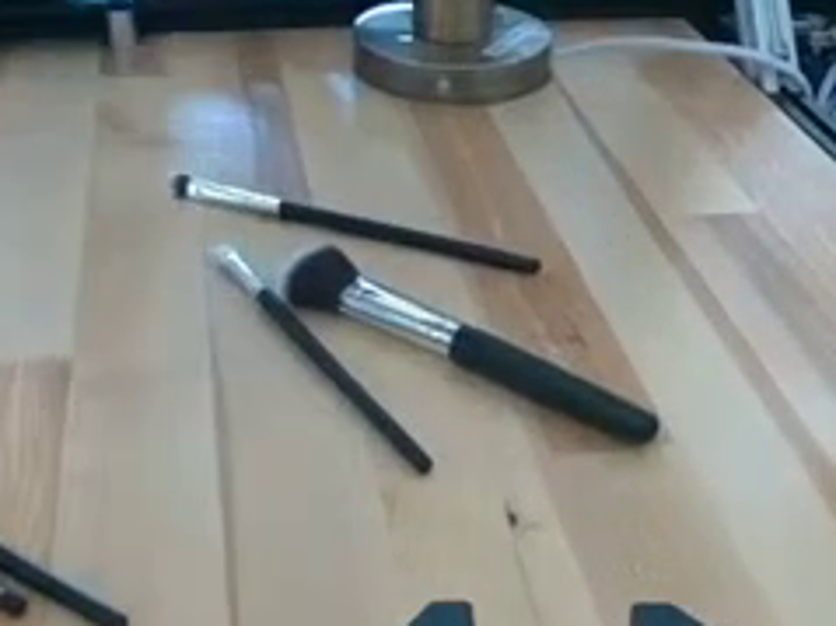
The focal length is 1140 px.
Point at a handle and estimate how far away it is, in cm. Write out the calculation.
Pixel: (484, 351)
Edges: (453, 339), (655, 435)
Apparent size = sqrt((655 - 453)^2 + (435 - 339)^2) = 224 px
Actual size: about 7.1 cm
Depth = focal length * actual size / apparent size = 1140 * 7.1 / 224 = 36.1 cm
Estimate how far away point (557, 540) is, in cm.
30.4
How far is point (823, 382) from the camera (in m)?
0.364
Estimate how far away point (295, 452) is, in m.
0.328
